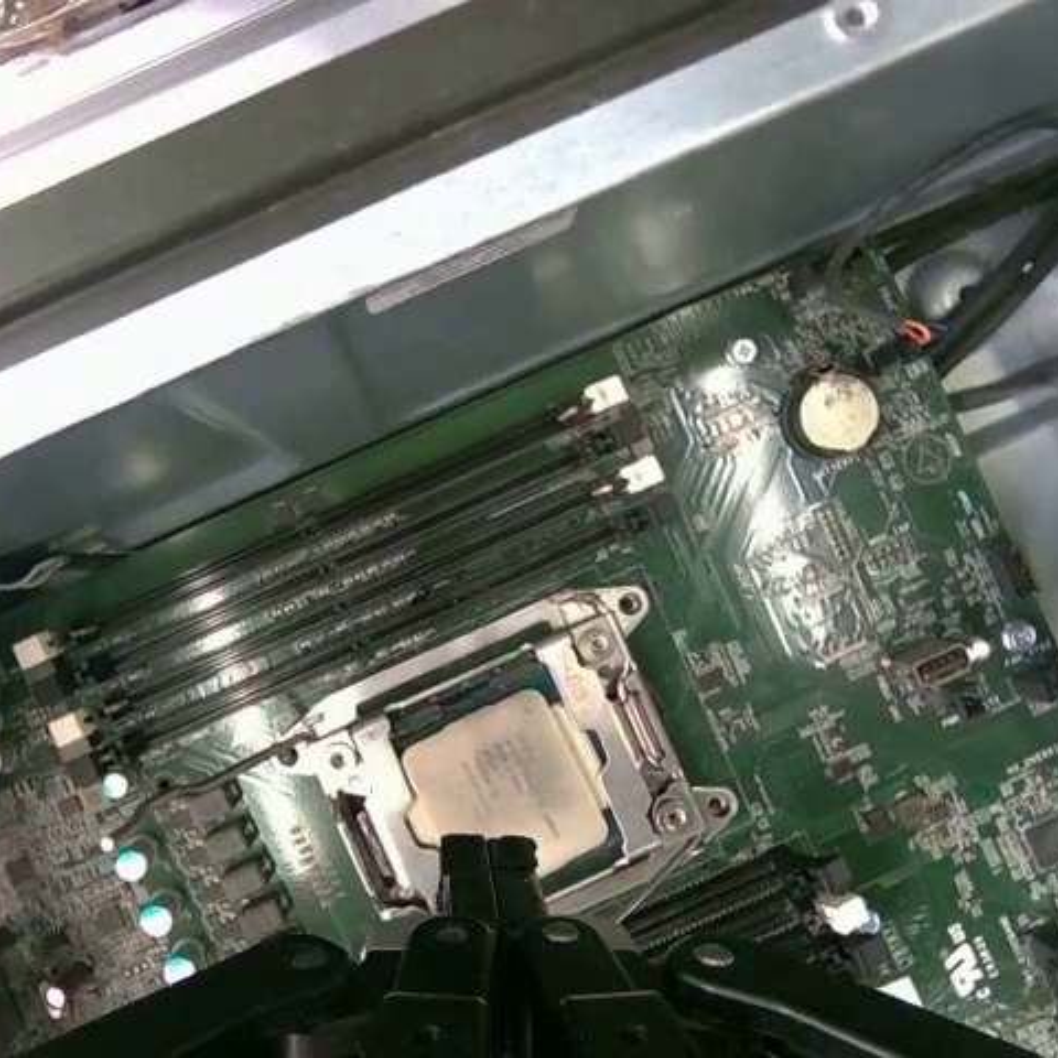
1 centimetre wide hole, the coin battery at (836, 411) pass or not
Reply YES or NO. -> NO.
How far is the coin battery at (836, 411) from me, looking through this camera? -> Approximately 0.215 metres.
